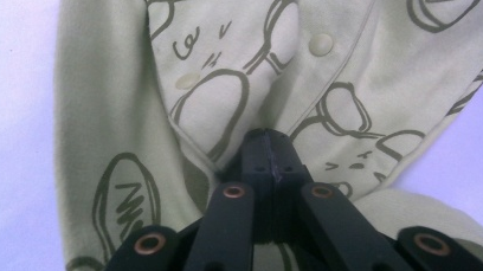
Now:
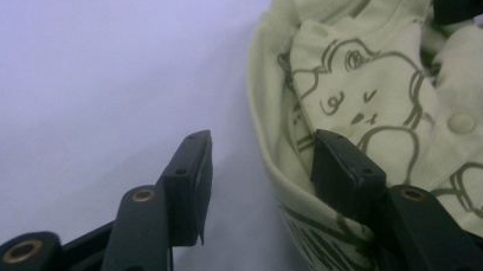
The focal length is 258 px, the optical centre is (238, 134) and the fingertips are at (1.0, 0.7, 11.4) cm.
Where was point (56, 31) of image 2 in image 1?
out of view
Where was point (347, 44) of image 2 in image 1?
out of view
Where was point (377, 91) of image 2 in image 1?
[231, 22]
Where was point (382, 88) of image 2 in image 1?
[237, 17]
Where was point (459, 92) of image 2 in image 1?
[314, 10]
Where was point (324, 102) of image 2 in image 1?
[180, 42]
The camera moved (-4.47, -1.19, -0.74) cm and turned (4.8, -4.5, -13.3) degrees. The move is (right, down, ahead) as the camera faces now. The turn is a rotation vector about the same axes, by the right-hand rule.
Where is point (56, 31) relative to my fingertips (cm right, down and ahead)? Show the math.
In image 1: out of view, so can't triangulate
Estimated depth ≈ 15.4 cm
Right of the camera ≈ -11.0 cm
Down from the camera ≈ -6.3 cm
From the fingertips = (right, down, depth) - fingertips = (-11.0, -6.3, 15.4) - (1.0, 0.7, 11.4) = (-12.0, -7.0, 4.0) cm
Between the fingers? no
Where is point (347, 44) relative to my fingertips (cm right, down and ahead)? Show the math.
In image 1: out of view, so can't triangulate
Estimated depth ≈ 12.5 cm
Right of the camera = (x - centre x) · depth / focal length = (347 - 238) · 12.5 / 258 = 5.3 cm
Down from the camera = (y - centre y) · depth / focal length = (44 - 134) · 12.5 / 258 = -4.4 cm
From the fingertips = (right, down, depth) - fingertips = (5.3, -4.4, 12.5) - (1.0, 0.7, 11.4) = (4.3, -5.1, 1.1) cm
Between the fingers? no
